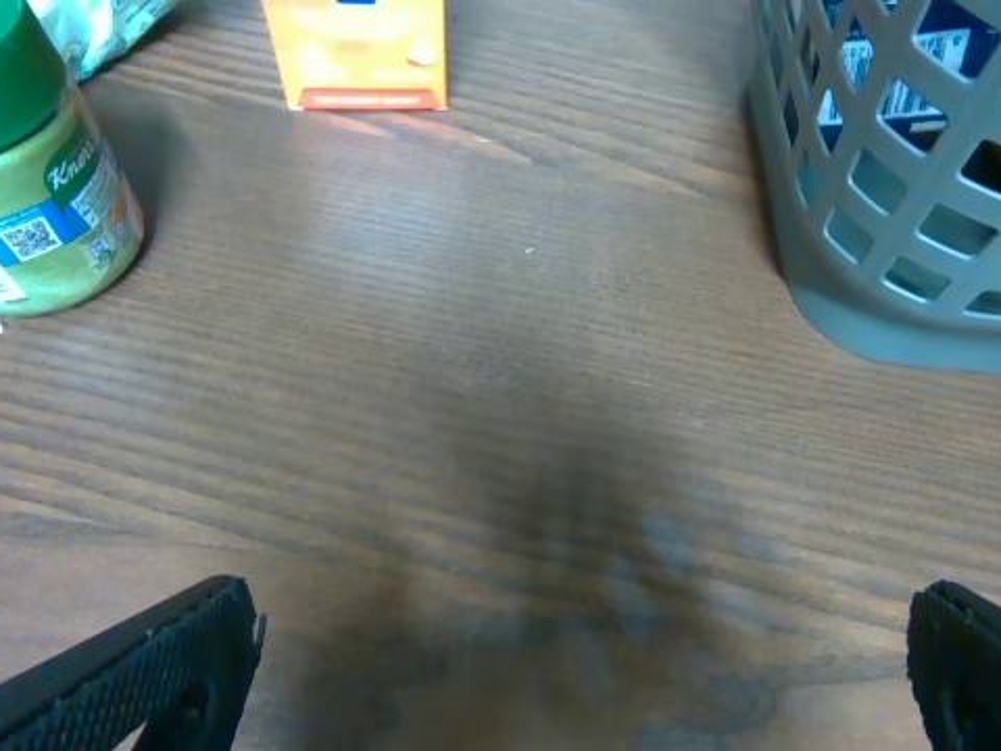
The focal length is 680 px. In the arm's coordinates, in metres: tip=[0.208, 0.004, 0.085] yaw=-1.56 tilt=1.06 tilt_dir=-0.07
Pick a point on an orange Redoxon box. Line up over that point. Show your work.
Orange Redoxon box: at (359, 49)
Where the gripper would land: (523, 716)
Error right in the picture ~ -0.080 m
Error up in the picture ~ 0.235 m
Picture right, in the arm's axes = (cos(yaw), sin(yaw)) = (cos(-1.56), sin(-1.56)) = (0.011, -1.000)
Picture up, in the arm's axes = (-sin(yaw), cos(yaw)) = (1.000, 0.011)
Move = error right * picture right + error up * picture up = -0.080 * (0.011, -1.000) + 0.235 * (1.000, 0.011) = (0.234, 0.083) m
Goal = tip + move = (0.208, 0.004) + (0.234, 0.083) = (0.442, 0.087) m
Distance to move = sqrt(0.234**2 + 0.083**2) = 0.248 m
Lined up to begin with (within 0.02 m)? 0.248 >= 0.02, so no
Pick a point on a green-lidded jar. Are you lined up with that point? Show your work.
Green-lidded jar: at (26, 226)
Where the gripper would land: (523, 716)
Error right in the picture ~ -0.152 m
Error up in the picture ~ 0.117 m
Picture right, in the arm's axes = (cos(yaw), sin(yaw)) = (cos(-1.56), sin(-1.56)) = (0.011, -1.000)
Picture up, in the arm's axes = (-sin(yaw), cos(yaw)) = (1.000, 0.011)
Move = error right * picture right + error up * picture up = -0.152 * (0.011, -1.000) + 0.117 * (1.000, 0.011) = (0.115, 0.153) m
Goal = tip + move = (0.208, 0.004) + (0.115, 0.153) = (0.323, 0.157) m
Distance to move = sqrt(0.115**2 + 0.153**2) = 0.191 m
Lined up (within 0.02 m)? 0.191 >= 0.02, so no
